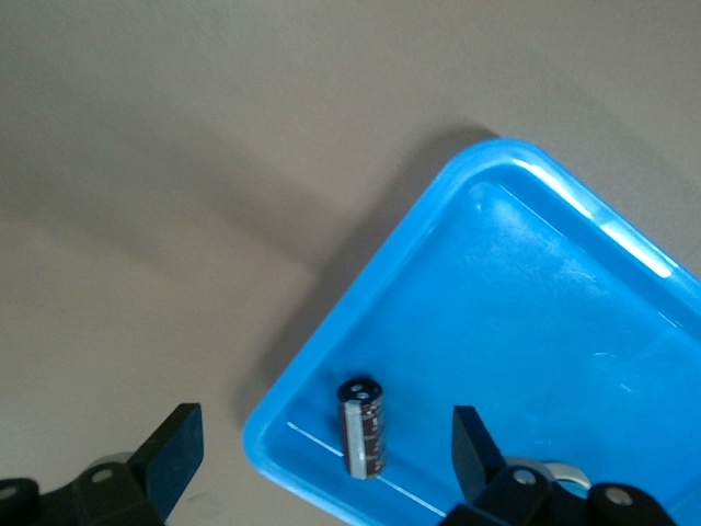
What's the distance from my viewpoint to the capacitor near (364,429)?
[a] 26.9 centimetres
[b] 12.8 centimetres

[a]

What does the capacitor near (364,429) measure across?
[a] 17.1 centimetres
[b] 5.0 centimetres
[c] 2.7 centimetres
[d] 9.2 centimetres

[c]

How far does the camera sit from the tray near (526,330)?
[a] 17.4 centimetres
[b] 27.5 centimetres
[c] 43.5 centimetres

[b]

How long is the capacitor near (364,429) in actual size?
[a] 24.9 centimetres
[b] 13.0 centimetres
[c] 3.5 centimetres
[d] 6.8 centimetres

[d]

